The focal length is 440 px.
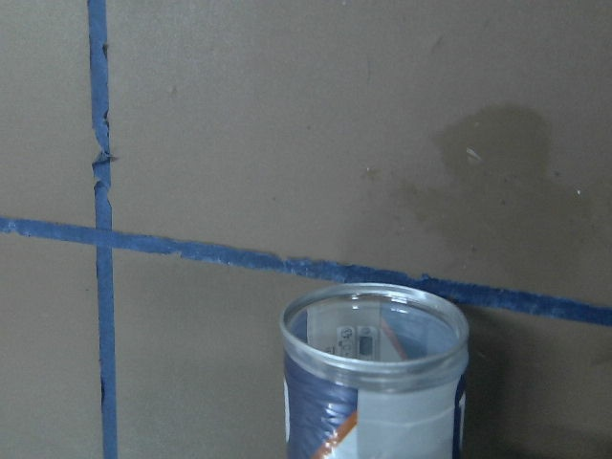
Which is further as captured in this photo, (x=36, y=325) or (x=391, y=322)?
(x=36, y=325)

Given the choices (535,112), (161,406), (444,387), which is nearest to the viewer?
(444,387)

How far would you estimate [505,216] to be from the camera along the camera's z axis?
0.196 meters

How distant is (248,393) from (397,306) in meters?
0.099

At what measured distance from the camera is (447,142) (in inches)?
7.68

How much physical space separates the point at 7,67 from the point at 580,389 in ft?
1.083

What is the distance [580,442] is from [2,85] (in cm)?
34.6

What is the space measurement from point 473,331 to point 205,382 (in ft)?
0.480

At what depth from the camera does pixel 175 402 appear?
0.843ft

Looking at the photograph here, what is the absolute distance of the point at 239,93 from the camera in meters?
0.212

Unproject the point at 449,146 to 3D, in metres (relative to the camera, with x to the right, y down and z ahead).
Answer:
(0.063, -0.037, 0.195)

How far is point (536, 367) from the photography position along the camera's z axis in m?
0.205

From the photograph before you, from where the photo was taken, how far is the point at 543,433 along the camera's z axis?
210 mm

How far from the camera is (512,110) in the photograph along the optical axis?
18.7 centimetres

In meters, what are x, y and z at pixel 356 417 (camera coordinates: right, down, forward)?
(0.017, 0.064, 0.153)

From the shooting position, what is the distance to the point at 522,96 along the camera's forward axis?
0.185 meters

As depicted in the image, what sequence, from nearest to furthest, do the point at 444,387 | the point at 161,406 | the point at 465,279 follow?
the point at 444,387, the point at 465,279, the point at 161,406

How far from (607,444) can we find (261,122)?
22.1 cm

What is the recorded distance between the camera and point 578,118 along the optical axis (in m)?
0.182

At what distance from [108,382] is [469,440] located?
20.5 centimetres

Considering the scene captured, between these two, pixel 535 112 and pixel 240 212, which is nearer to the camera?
pixel 535 112

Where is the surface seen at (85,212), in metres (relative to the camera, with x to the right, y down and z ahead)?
(-0.122, -0.011, 0.245)

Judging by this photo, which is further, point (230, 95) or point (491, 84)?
point (230, 95)
